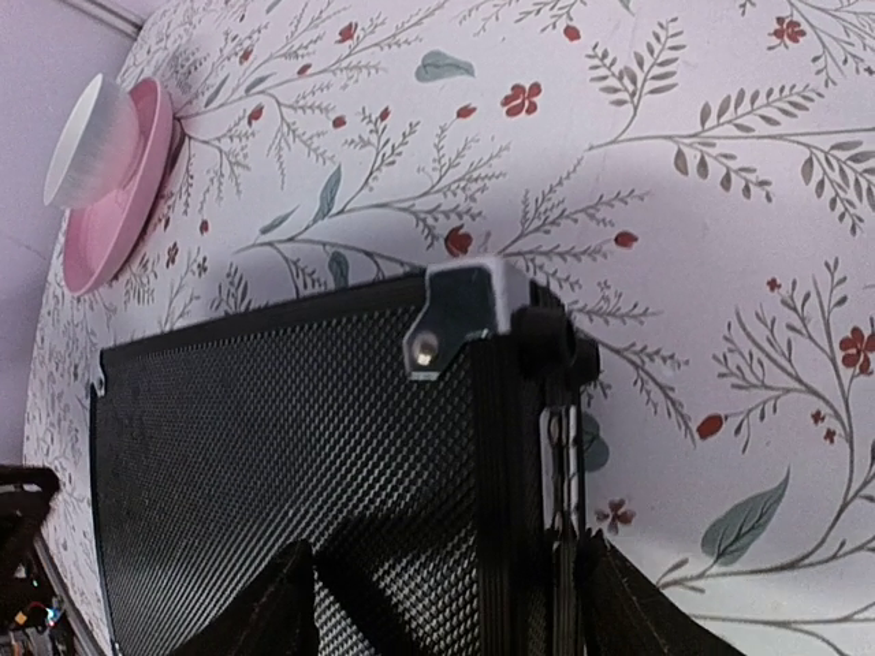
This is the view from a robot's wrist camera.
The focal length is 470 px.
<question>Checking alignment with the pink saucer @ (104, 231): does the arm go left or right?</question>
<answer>left</answer>
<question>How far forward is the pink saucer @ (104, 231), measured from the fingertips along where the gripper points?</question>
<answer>28.2 cm</answer>
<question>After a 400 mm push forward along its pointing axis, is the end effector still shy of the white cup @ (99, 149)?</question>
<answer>no</answer>
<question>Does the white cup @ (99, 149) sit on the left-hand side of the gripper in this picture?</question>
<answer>yes</answer>
